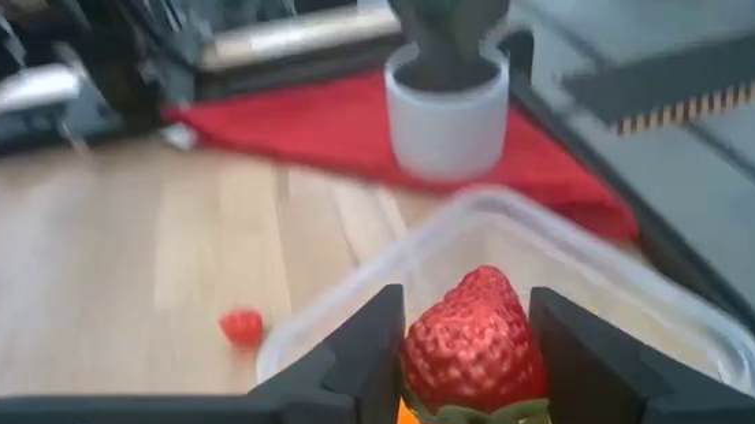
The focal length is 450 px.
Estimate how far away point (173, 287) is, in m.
0.32
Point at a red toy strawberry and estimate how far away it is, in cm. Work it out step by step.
Position in the image: (472, 360)
Edges: (405, 390), (545, 375)
Size in the image = sqrt((545 - 405)^2 + (390 - 375)^2) = 141 px
Actual size: about 2.8 cm
Depth = focal length * actual size / size in the image = 450 * 2.8 / 141 = 8.9 cm
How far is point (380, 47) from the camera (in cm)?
50.3
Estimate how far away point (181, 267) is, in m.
0.33
